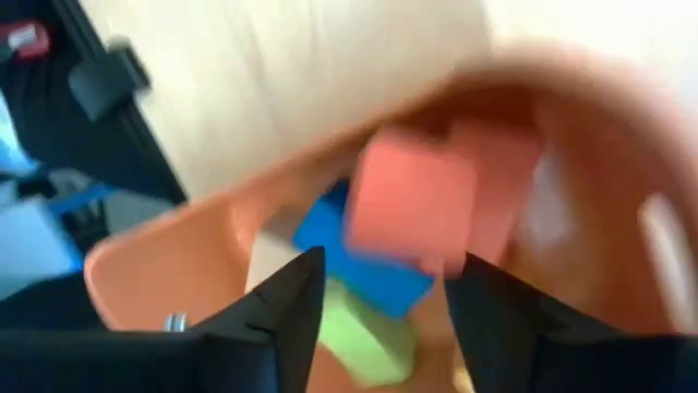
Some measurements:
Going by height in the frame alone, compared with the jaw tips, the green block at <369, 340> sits lower.
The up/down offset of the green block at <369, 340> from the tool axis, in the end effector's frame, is 7 cm down.
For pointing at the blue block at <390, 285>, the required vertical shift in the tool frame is down.
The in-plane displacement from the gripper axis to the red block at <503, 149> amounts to 4 cm right and 3 cm up.
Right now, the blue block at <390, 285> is 5 cm from the gripper tips.
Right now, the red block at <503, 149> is 6 cm from the gripper tips.
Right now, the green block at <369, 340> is 8 cm from the gripper tips.
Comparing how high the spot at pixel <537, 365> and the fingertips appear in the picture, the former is lower.
